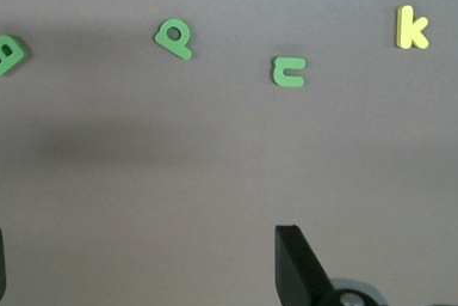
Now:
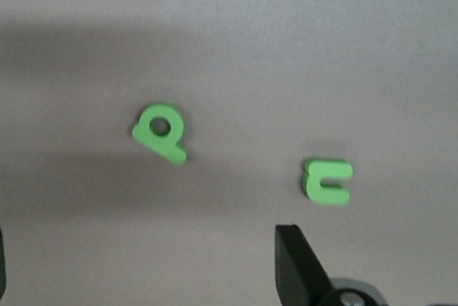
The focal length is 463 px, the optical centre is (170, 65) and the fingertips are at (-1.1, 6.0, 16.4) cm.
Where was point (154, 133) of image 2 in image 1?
[170, 38]
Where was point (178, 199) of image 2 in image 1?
[187, 86]
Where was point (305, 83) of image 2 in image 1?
[273, 4]
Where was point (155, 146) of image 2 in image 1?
[171, 47]
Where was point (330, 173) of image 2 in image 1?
[290, 65]
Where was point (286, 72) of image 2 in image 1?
out of view
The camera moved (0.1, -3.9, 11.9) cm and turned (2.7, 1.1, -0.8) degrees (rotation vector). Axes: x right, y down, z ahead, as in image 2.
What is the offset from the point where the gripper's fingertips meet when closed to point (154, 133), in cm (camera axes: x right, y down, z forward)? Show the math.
Same point in image 1: (170, 38)
Lens distortion: small
With the camera's turn undone = (170, 38) rotated by (-2.7, -1.1, 0.8) degrees = (161, 60)
Shift in y = 60 − 133 = -73 px
Pixels from centre = 60 − 65 = -5 px
Depth = (focal length × move down − pixels from centre × move ahead) / shift = (463 × (-3.9) − (-5) × 11.9) / (-73) = (-1805.7 − (-59.5)) / (-73) = -1746.2 / (-73) = 23.9 cm
Right of the camera = (x − centre x) × depth / focal length = (154 − 170) × 23.9 / 463 = -0.8 cm
Down from the camera = (y − centre y) × depth / focal length = (133 − 65) × 23.9 / 463 = 3.5 cm
From the fingertips = (right, down, depth) − fingertips = (-0.8, 3.5, 23.9) − (-1.1, 6.0, 16.4) = (0.3, -2.5, 7.5) cm
Would the fingertips close on that exact spot? no
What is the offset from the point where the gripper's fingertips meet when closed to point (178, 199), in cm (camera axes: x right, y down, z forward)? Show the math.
Same point in image 1: (187, 86)
Lens distortion: small
With the camera's turn undone = (187, 86) rotated by (-2.7, -1.1, 0.8) degrees = (178, 108)
Shift in y = 108 − 199 = -91 px
Pixels from centre = 108 − 65 = 43 px
Depth = (focal length × move down − pixels from centre × move ahead) / shift = (463 × (-3.9) − 43 × 11.9) / (-91) = (-1805.7 − 511.7) / (-91) = -2317.4 / (-91) = 25.5 cm
Right of the camera = (x − centre x) × depth / focal length = (178 − 170) × 25.5 / 463 = 0.4 cm
Down from the camera = (y − centre y) × depth / focal length = (199 − 65) × 25.5 / 463 = 7.4 cm
From the fingertips = (right, down, depth) − fingertips = (0.4, 7.4, 25.5) − (-1.1, 6.0, 16.4) = (1.5, 1.4, 9.1) cm
Would the fingertips close on that exact spot? no
